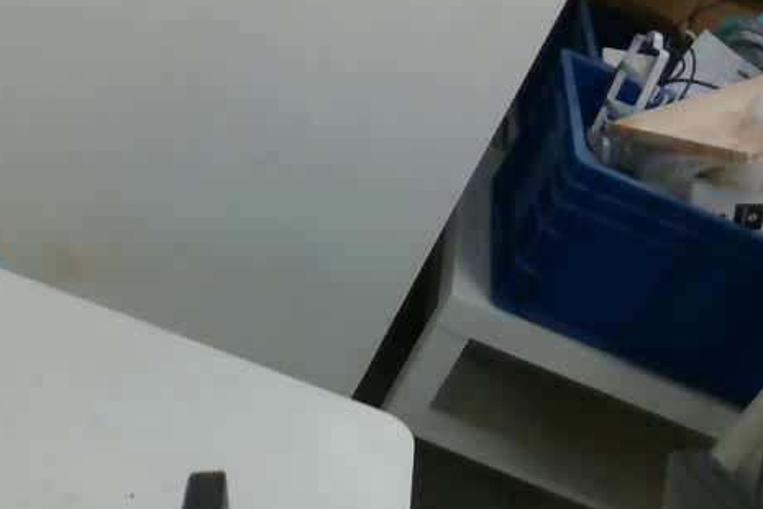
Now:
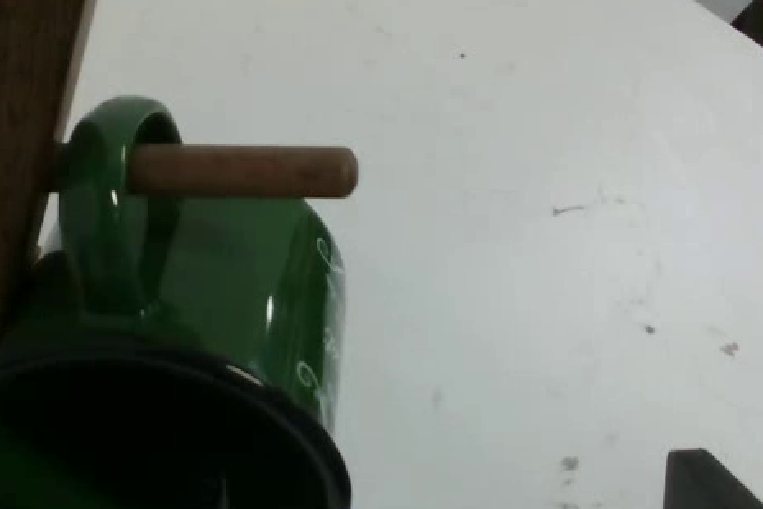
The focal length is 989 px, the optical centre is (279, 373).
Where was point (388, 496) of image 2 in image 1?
out of view
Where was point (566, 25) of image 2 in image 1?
[208, 442]
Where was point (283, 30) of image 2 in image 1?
out of view
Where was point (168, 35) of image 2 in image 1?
out of view
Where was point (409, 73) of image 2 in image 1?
out of view
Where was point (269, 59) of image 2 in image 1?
out of view
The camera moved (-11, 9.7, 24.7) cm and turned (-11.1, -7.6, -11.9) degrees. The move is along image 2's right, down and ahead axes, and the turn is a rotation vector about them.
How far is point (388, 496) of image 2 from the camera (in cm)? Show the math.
Match in image 1: out of view, so can't triangulate
Depth by eye ~ 36.0 cm
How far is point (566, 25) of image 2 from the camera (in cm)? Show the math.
Match in image 1: (208, 442)
Lens distortion: small
Corrected for the turn = (208, 442) rotated by (11.1, 7.6, 11.9) degrees = (346, 248)
Parallax in y = 248 - 25 = 223 px
Pixels from centre = 248 - 373 = -125 px
Depth = (focal length * move down - pixels from centre * move ahead) / parallax = (989 * 9.7 - (-125) * 24.7) / 223 = (9593.3 - (-3087.5)) / 223 = 12680.8 / 223 = 56.9 cm
